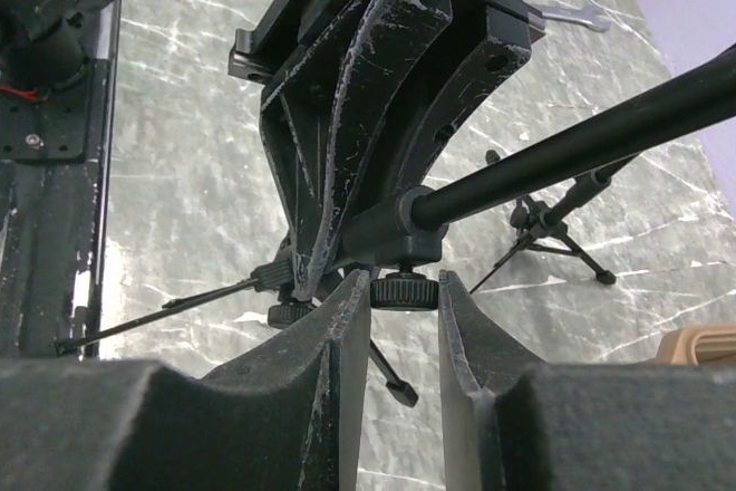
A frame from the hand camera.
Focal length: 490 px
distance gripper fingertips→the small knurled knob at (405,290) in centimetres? I estimate 0.9 cm.
